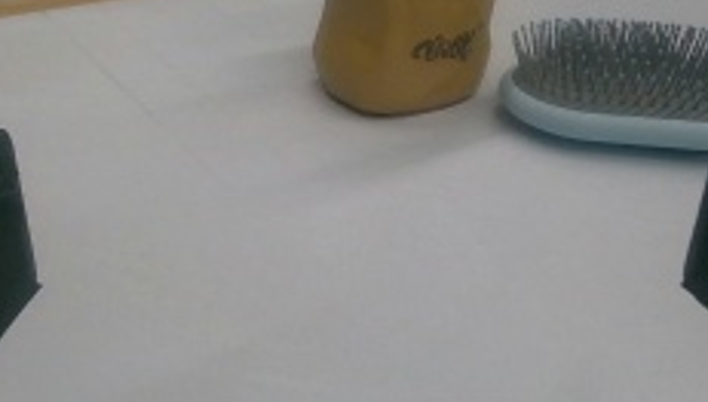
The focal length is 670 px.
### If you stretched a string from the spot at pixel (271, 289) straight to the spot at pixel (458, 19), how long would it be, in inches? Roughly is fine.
About 8 inches

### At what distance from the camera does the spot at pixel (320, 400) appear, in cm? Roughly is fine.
About 26 centimetres

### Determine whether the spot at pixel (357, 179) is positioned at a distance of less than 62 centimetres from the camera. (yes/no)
Yes

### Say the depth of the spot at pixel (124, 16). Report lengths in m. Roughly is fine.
About 0.55 metres

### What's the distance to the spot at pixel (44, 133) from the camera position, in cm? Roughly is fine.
About 39 centimetres

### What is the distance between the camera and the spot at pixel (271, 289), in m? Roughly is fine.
About 0.30 metres

